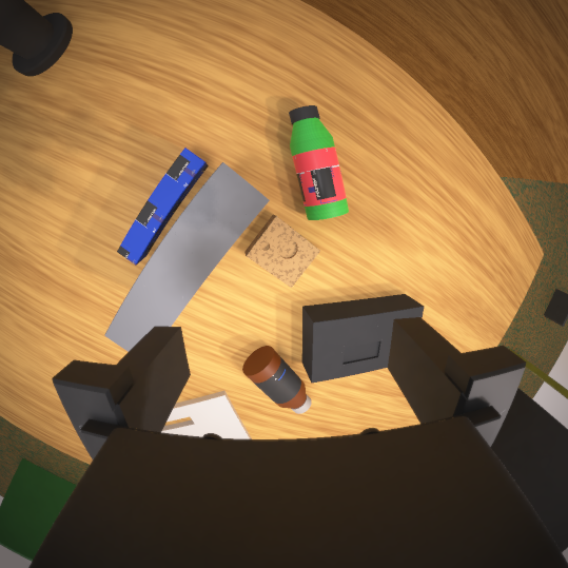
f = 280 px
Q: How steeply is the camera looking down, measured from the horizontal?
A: 68 deg
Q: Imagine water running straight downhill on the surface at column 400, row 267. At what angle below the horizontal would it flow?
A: 0 deg
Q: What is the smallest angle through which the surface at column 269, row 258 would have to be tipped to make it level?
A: 0 deg
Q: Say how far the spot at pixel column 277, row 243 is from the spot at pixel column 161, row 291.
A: 14cm
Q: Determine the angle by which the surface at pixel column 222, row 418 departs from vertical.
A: 90 deg
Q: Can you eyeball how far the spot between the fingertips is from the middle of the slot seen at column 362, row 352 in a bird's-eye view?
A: 18cm
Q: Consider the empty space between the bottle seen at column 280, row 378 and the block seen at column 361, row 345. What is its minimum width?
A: 1cm
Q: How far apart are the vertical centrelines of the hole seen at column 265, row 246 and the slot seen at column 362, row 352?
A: 17cm
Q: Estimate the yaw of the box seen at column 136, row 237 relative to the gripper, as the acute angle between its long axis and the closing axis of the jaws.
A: 49 deg
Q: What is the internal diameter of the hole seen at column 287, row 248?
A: 2cm
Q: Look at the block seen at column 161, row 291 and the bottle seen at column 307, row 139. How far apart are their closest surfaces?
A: 5cm
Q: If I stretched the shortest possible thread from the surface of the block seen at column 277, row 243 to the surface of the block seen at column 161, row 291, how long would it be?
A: 3cm
